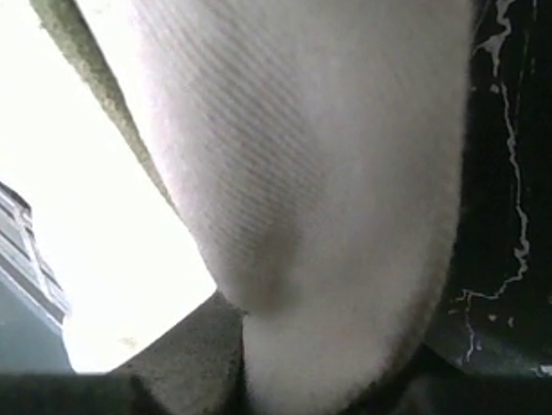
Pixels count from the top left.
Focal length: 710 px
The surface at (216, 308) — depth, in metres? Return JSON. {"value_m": 0.103}
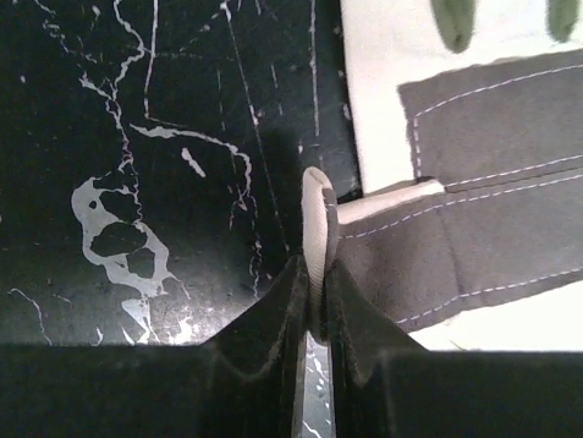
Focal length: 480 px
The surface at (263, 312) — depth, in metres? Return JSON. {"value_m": 0.099}
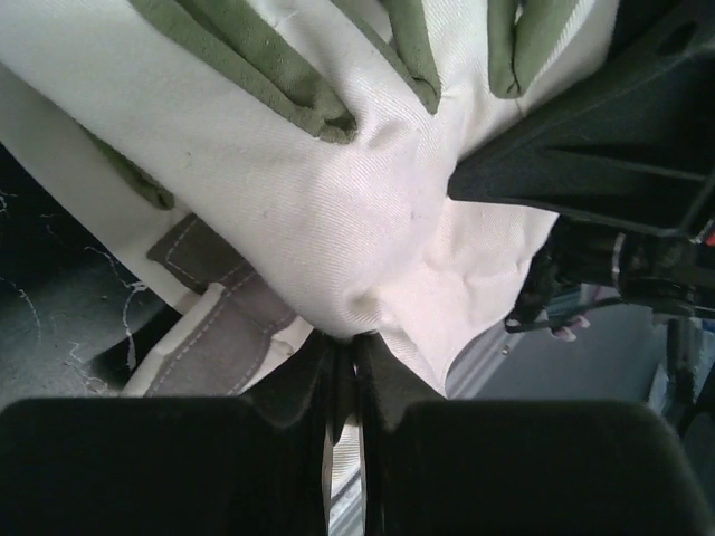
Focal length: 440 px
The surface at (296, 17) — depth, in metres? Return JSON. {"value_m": 0.097}
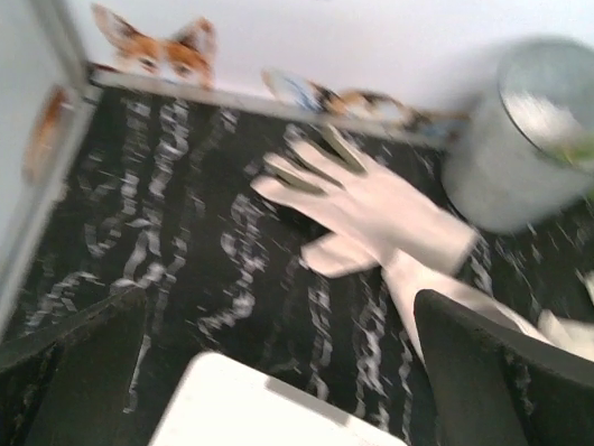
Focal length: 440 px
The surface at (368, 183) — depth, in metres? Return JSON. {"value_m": 0.557}
